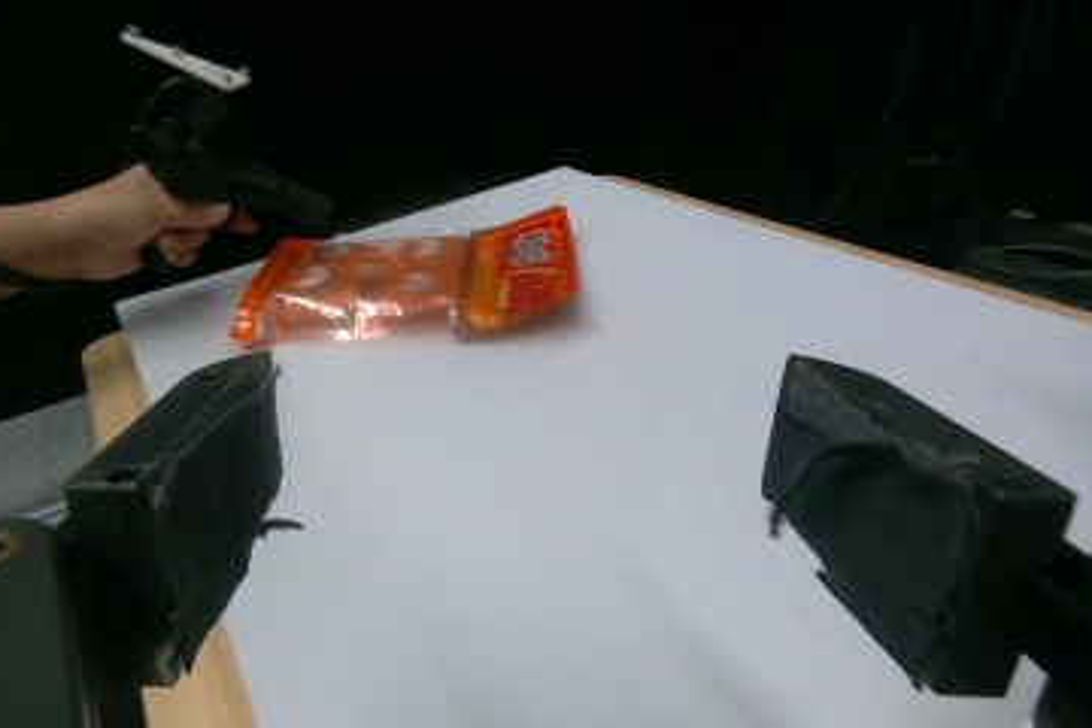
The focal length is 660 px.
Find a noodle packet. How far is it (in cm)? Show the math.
Position in the image: (465, 283)
Opposite edges: (237, 305), (574, 263)
Span in pixels = sqrt((574 - 237)^2 + (305 - 263)^2) = 340 px
Actual span: about 25.9 cm
Depth = focal length * actual span / span in pixels = 660 * 25.9 / 340 = 50.3 cm
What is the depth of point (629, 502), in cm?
31.5
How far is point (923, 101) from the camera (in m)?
1.403
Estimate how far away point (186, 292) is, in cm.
58.6
